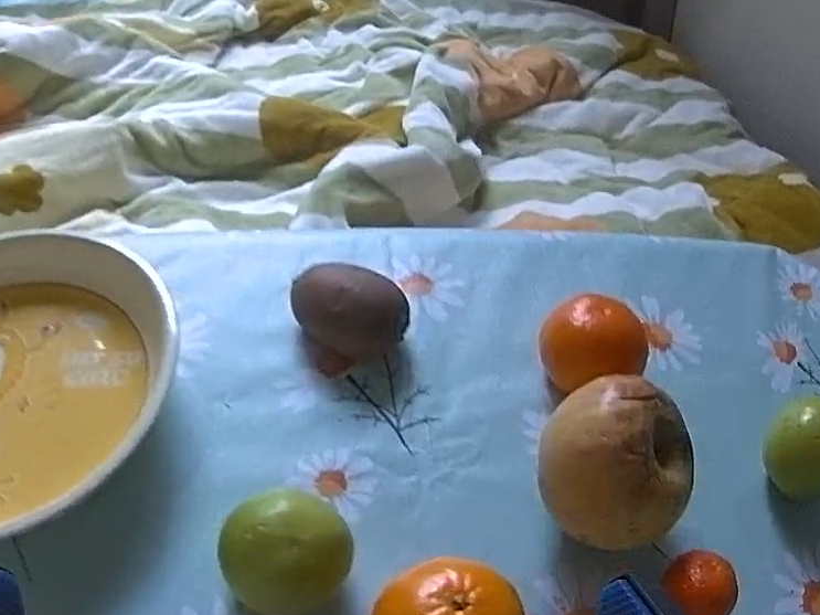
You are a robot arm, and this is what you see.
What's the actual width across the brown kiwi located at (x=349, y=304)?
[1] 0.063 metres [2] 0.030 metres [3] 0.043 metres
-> [1]
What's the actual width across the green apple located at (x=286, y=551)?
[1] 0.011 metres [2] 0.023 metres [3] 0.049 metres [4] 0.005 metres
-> [3]
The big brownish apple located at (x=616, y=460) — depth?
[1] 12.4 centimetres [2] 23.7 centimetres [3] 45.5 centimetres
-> [2]
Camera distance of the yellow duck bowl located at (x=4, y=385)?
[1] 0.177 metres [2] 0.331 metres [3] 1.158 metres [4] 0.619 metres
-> [2]
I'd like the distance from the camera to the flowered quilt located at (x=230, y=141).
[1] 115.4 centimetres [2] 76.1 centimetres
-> [2]
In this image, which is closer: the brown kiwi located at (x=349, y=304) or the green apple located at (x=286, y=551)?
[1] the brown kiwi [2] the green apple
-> [2]
